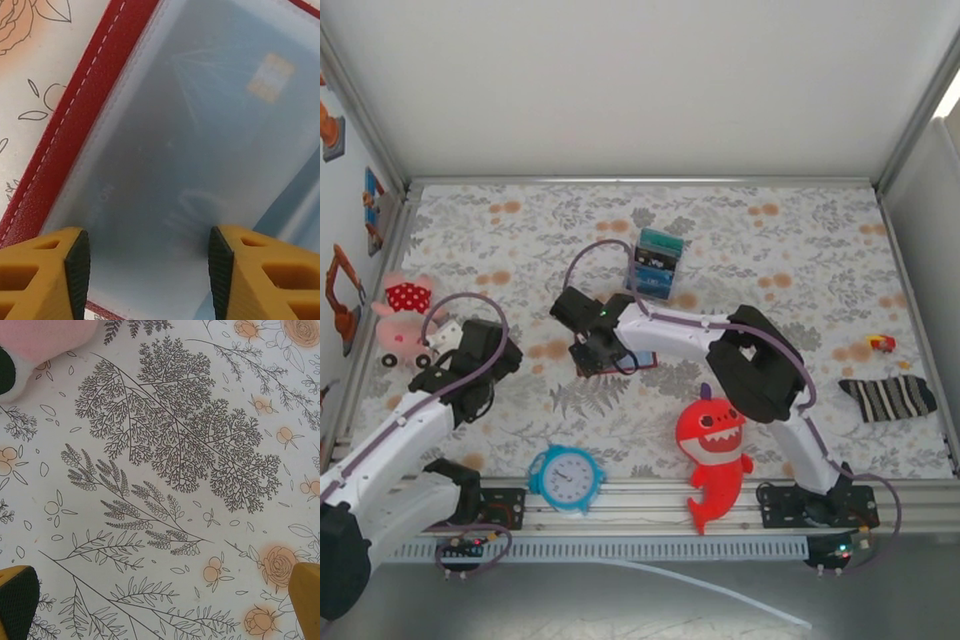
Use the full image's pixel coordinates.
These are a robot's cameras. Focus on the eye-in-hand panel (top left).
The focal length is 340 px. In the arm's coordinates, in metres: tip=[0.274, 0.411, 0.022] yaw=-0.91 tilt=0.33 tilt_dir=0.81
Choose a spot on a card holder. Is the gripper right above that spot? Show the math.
Card holder: pixel (96, 85)
Where the gripper would land: (150, 239)
Error right in the image: about -0.014 m
Error up in the image: about 0.042 m
Image right, in the arm's axes = (cos(yaw), sin(yaw)) = (cos(-0.91), sin(-0.91)) = (0.614, -0.790)
Image up, in the arm's axes = (-sin(yaw), cos(yaw)) = (0.790, 0.614)
Move = error right * image right + error up * image up = -0.014 * (0.614, -0.790) + 0.042 * (0.790, 0.614) = (0.025, 0.037) m
Goal = tip + move = (0.274, 0.411) + (0.025, 0.037) = (0.299, 0.448) m
Length of the move = sqrt(0.025^2 + 0.037^2) = 0.045 m
Lined up (within 0.02 m)? 0.045 >= 0.02, so no
